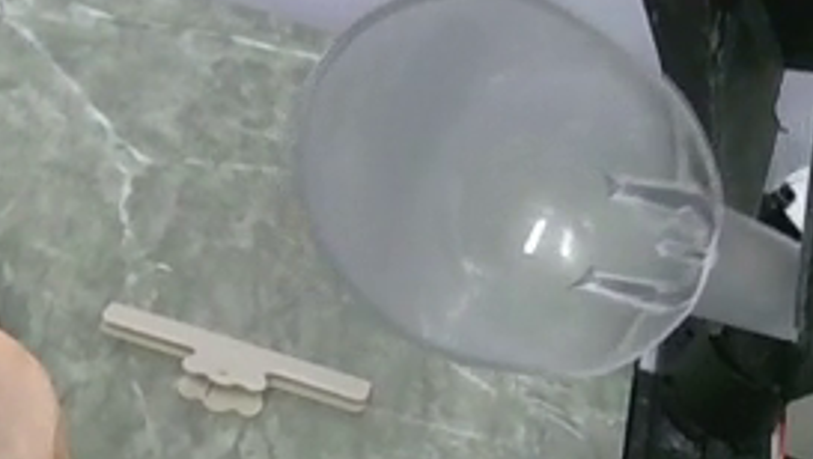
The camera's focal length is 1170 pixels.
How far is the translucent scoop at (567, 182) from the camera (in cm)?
22.0
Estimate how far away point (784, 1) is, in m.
0.29
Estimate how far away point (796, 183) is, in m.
0.55
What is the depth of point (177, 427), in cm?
60.3
